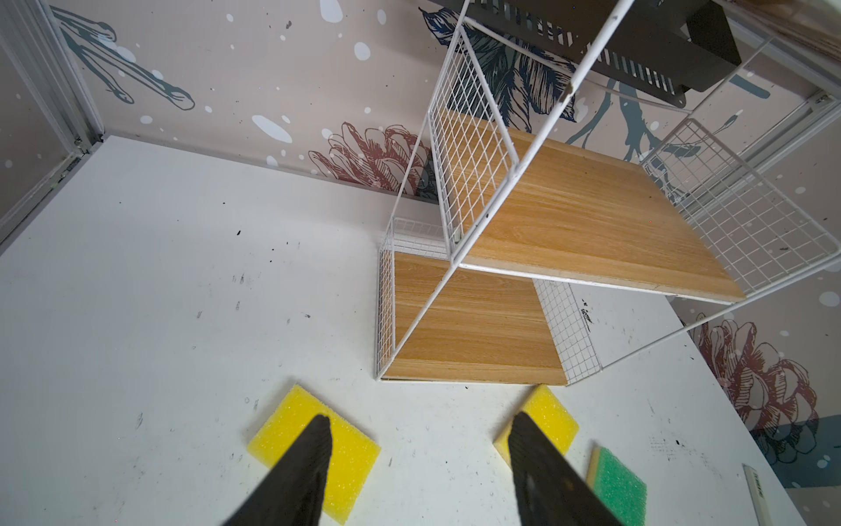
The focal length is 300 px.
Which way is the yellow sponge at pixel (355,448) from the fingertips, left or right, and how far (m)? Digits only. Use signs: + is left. 0.065
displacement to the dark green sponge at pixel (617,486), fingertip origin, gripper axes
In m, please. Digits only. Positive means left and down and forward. (-0.258, 0.330, 0.151)
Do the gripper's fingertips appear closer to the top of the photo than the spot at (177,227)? no
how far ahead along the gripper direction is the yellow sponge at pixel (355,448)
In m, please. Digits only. 0.132
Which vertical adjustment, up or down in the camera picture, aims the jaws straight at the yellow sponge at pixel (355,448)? down
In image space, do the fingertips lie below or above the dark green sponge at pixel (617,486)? above
